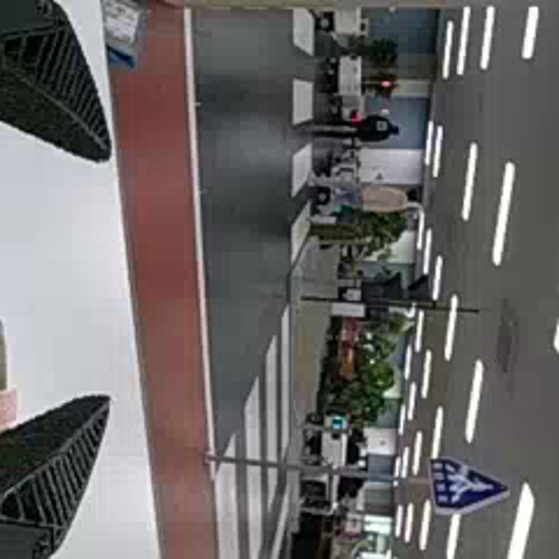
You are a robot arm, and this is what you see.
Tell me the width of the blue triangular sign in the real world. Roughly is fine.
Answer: 0.5 m
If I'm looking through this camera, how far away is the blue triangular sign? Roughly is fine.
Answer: 3.1 m
